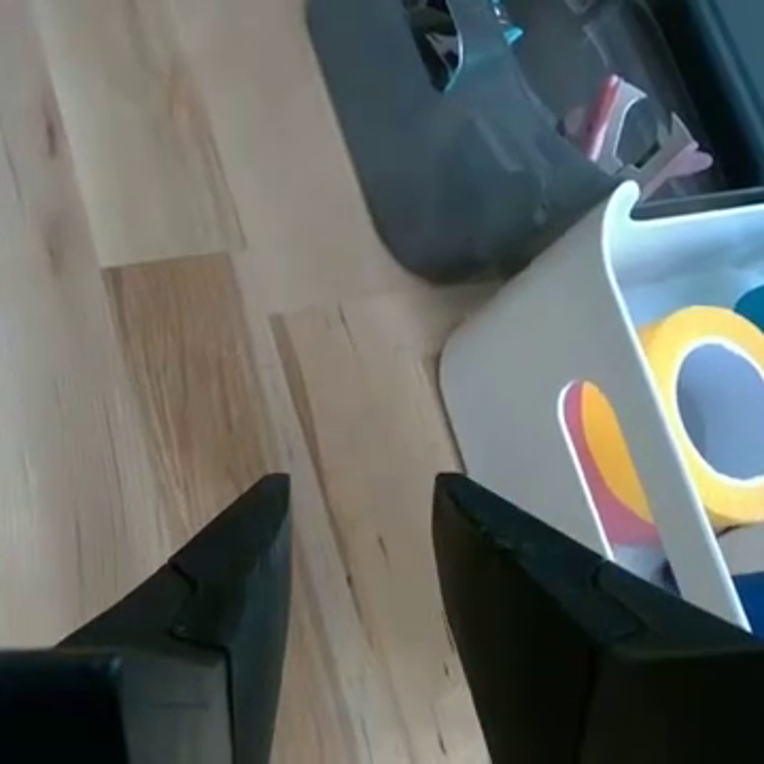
To reach the horizontal middle of the picture, the yellow roll at (720, 414) must slide left.
The side of the image the yellow roll at (720, 414) must move toward to reach the white bin at (525, 395) is the left.
